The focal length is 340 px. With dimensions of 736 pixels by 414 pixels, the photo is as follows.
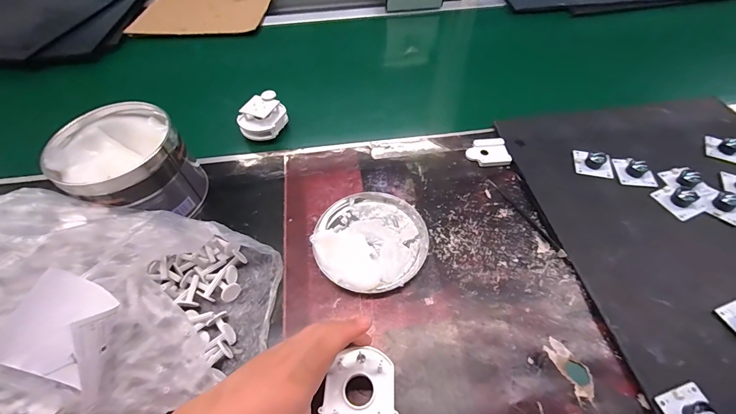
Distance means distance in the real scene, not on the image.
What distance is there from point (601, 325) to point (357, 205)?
28.4cm

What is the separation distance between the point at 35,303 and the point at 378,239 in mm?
305

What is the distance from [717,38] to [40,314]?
1074 millimetres

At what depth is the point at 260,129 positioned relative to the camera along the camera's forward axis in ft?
1.58

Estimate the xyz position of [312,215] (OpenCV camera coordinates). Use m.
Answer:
(-0.069, 0.010, 0.419)

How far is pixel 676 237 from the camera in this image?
381mm

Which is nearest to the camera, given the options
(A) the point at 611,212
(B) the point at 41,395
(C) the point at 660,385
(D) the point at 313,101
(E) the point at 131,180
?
(B) the point at 41,395

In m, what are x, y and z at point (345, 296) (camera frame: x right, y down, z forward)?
(-0.024, 0.095, 0.357)

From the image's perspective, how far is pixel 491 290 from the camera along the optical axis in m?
0.35

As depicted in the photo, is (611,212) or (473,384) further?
(611,212)

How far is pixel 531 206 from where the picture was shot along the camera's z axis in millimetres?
416

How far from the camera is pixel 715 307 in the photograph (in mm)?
329

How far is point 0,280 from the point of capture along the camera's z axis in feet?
0.92

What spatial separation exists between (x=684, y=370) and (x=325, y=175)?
417 millimetres

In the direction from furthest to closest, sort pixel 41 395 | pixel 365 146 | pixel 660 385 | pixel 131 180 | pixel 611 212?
pixel 365 146 → pixel 611 212 → pixel 131 180 → pixel 660 385 → pixel 41 395

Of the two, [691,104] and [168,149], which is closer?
[168,149]

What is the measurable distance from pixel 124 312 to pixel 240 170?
0.726 feet

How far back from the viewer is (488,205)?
0.42 meters

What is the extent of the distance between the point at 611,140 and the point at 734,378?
304 mm

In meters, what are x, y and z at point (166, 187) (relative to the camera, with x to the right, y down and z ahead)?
(-0.225, -0.022, 0.377)

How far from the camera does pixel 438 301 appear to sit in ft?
1.15

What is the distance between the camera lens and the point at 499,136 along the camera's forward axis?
48.1cm
